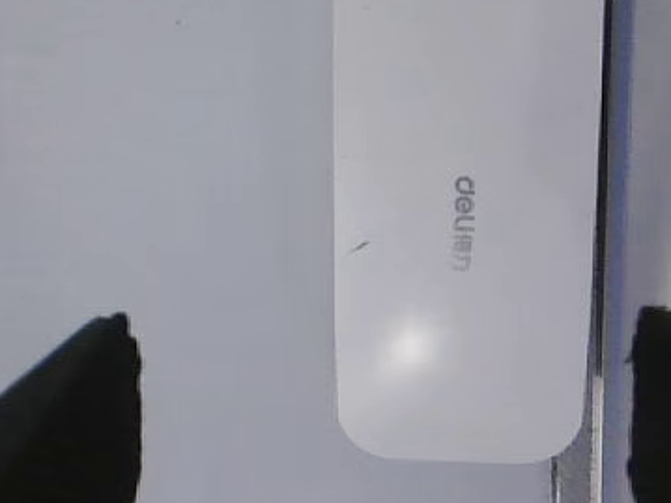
(1) Where is the eraser at column 470, row 191 left-right relative to the gripper fingers, and how far? Answer in a sentence.
Solution: To line the gripper up with the eraser at column 470, row 191, it needs to move 0.022 meters to the right.
(2) Tell me how much farther the gripper must advance to line up with the eraser at column 470, row 191. Answer in a sentence.
Solution: Counting only the direction the gripper points, the eraser at column 470, row 191 is ahead of the jaw tips by 0.089 meters.
